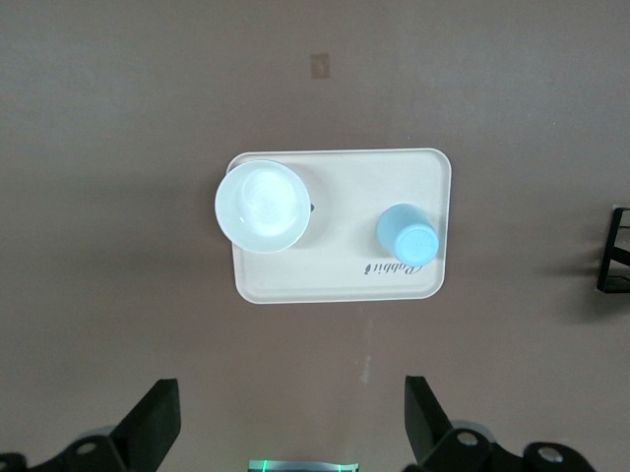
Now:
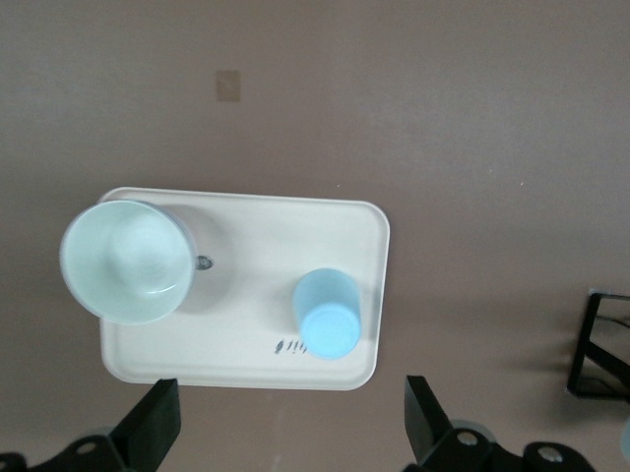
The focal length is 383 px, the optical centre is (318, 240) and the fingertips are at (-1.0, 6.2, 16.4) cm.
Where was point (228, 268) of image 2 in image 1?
[326, 210]
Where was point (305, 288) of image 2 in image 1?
[387, 220]
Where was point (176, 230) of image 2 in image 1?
[289, 181]
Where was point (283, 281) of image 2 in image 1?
[369, 217]
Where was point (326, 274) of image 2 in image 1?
[402, 208]
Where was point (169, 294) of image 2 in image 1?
[288, 231]
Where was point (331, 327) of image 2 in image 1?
[418, 241]
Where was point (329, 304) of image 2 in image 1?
[414, 225]
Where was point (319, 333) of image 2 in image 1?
[409, 247]
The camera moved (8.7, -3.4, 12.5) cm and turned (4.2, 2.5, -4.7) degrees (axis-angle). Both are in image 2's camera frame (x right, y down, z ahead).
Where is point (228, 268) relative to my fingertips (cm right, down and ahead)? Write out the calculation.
In image 1: (326, 210)
Lens distortion: small
With the camera's turn undone = (326, 210) rotated by (-4.2, -2.5, 4.7) degrees = (311, 238)
Shift in x = 311 − 228 = 83 px
Pixels from centre = 311 − 318 = -7 px
Depth = (focal length × move right − pixels from centre × move ahead) ÷ shift = (383 × 8.7 − (-7) × 12.5) ÷ 83 = (3332.1 − (-87.5)) ÷ 83 = 3419.6 ÷ 83 = 41.2 cm
Right of the camera = (x − centre x) × depth ÷ focal length = (228 − 318) × 41.2 ÷ 383 = -9.7 cm
Down from the camera = (y − centre y) × depth ÷ focal length = (268 − 240) × 41.2 ÷ 383 = 3.0 cm
Offset = (right, down, depth) − fingertips = (-9.7, 3.0, 41.2) − (-1.0, 6.2, 16.4) = (-8.7, -3.2, 24.8) cm
Would the fingertips close on that exact spot? no
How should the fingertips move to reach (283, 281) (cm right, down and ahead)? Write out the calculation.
In image 1: (369, 217)
Lens distortion: small
With the camera's turn undone = (369, 217) rotated by (-4.2, -2.5, 4.7) degrees = (353, 249)
Shift in x = 353 − 283 = 70 px
Pixels from centre = 353 − 318 = 35 px
Depth = (focal length × move right − pixels from centre × move ahead) ÷ shift = (383 × 8.7 − 35 × 12.5) ÷ 70 = (3332.1 − 437.5) ÷ 70 = 2894.6 ÷ 70 = 41.4 cm
Right of the camera = (x − centre x) × depth ÷ focal length = (283 − 318) × 41.4 ÷ 383 = -3.8 cm
Down from the camera = (y − centre y) × depth ÷ focal length = (281 − 240) × 41.4 ÷ 383 = 4.4 cm
Offset = (right, down, depth) − fingertips = (-3.8, 4.4, 41.4) − (-1.0, 6.2, 16.4) = (-2.8, -1.8, 25.0) cm
Would the fingertips close on that exact spot? no
